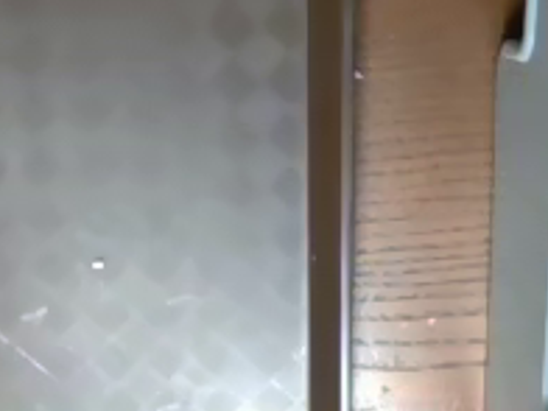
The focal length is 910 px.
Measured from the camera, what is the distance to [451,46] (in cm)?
28.4

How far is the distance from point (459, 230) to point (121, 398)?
0.132m

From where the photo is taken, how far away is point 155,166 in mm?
297

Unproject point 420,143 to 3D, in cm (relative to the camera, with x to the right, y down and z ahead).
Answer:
(4.9, -2.0, 29.6)

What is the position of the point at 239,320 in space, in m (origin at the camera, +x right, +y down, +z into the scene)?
(-0.011, 0.039, 0.315)

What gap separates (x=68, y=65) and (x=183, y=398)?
12.2 centimetres

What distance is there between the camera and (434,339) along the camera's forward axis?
320 mm

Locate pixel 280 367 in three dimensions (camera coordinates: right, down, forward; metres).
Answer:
(0.003, 0.057, 0.321)

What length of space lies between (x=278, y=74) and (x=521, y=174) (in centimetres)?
8.2

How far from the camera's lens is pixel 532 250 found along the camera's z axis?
0.855 feet

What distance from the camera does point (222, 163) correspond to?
0.972 feet

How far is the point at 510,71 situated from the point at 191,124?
10.1 cm

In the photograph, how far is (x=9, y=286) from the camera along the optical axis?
312mm

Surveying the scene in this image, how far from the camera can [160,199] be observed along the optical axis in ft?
0.986

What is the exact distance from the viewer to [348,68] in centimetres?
28.3

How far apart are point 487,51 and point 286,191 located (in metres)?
0.079

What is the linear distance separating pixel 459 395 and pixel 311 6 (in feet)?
0.491

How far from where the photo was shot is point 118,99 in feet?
0.949
